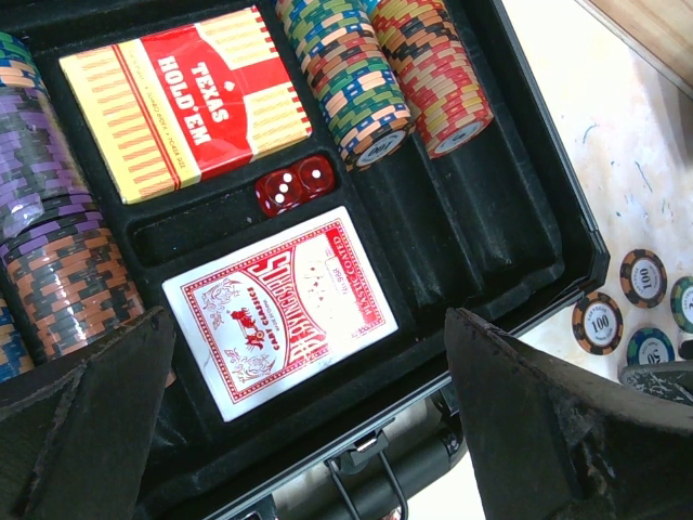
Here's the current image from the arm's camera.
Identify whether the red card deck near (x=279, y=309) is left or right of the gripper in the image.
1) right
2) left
2) left

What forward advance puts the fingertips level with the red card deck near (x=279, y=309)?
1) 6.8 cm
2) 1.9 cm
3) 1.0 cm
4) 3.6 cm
4) 3.6 cm

